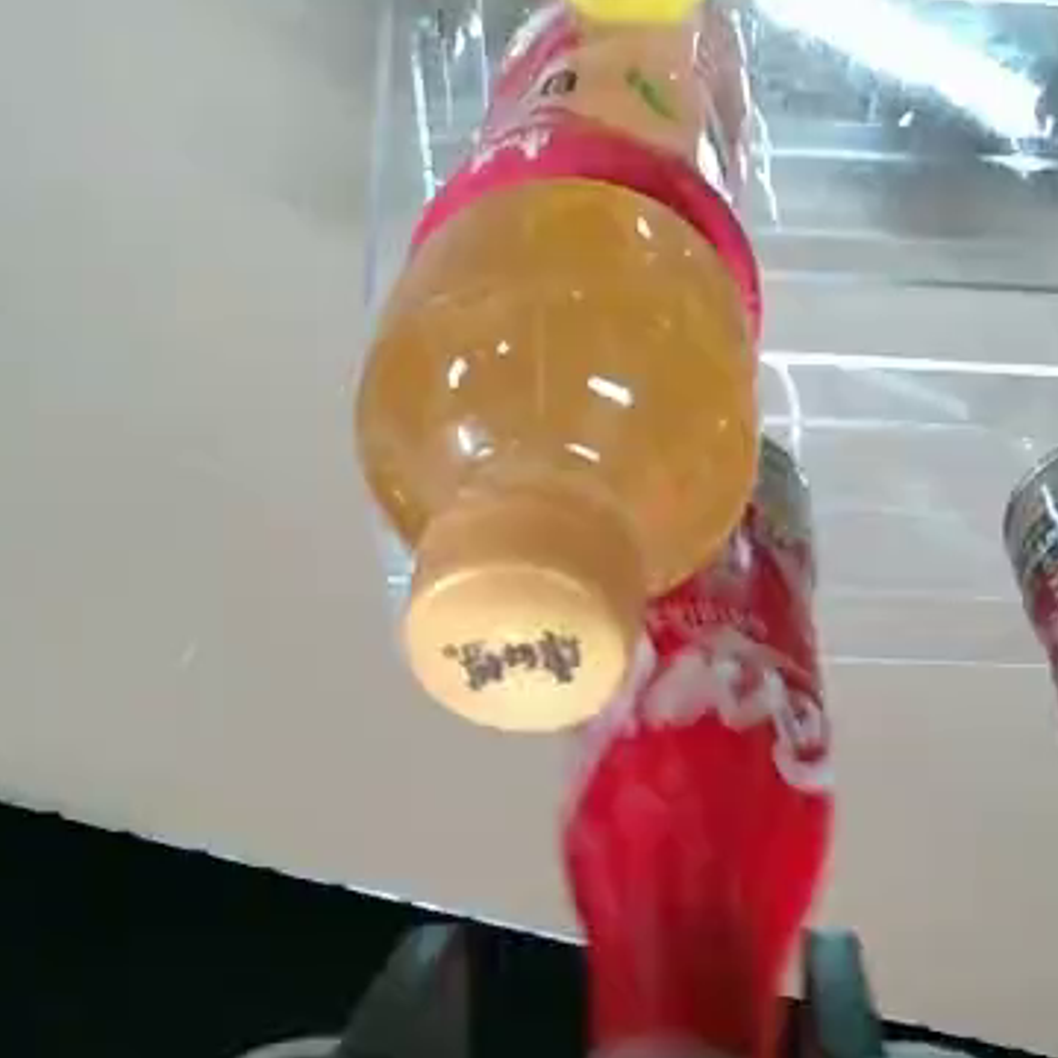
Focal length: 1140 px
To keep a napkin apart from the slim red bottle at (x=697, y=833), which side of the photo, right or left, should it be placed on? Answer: Left.
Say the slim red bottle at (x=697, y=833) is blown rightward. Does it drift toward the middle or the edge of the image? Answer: The edge.
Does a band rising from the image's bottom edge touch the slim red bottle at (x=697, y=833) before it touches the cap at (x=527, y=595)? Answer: Yes.
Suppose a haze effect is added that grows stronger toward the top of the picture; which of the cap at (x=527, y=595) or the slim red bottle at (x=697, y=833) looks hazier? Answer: The cap.
